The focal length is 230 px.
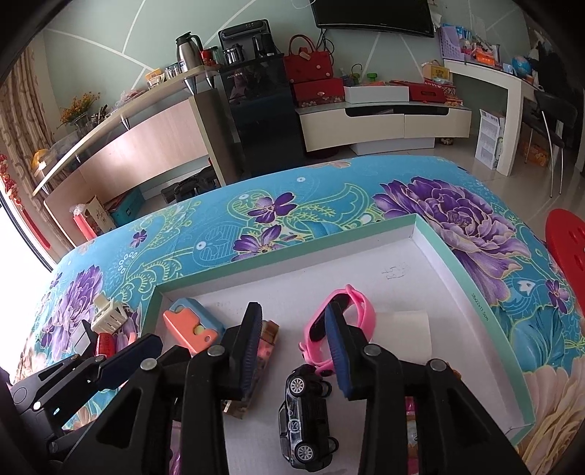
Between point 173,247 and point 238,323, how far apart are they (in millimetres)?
173

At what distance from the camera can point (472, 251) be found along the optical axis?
0.596ft

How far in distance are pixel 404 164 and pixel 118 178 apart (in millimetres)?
1737

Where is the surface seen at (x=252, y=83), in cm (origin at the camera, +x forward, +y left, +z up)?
(86.1, 19.3, 82.0)

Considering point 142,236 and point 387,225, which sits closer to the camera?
point 387,225

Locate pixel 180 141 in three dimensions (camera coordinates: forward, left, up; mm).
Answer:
(1156, 696, 684)

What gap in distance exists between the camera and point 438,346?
0.443 ft

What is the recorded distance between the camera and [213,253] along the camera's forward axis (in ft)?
0.881

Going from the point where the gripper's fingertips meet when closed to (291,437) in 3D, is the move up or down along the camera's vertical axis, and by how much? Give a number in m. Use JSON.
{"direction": "down", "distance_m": 0.071}

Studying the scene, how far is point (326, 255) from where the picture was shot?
21.6 centimetres

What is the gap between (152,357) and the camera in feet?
0.388

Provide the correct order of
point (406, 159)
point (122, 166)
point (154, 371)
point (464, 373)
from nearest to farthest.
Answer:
1. point (154, 371)
2. point (464, 373)
3. point (406, 159)
4. point (122, 166)

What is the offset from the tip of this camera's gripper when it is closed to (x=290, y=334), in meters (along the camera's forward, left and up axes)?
(0.047, 0.002, -0.032)

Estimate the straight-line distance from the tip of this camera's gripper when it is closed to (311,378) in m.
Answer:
0.043

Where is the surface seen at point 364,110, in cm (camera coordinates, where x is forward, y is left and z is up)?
(105.2, -41.9, 80.5)

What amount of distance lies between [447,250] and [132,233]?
1.582 ft

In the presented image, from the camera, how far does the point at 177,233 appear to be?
0.312 metres

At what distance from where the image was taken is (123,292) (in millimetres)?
256

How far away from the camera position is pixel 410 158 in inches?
13.12

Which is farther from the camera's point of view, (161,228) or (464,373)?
(161,228)

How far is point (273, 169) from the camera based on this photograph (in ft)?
3.985

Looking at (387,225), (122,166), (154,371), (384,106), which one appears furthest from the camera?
(122,166)

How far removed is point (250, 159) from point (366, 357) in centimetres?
125.0

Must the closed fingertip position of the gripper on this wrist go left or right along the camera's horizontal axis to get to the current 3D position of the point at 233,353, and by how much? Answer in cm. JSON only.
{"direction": "left", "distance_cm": 2.4}

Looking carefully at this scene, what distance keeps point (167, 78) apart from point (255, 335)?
1326 mm

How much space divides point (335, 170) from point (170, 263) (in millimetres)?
280
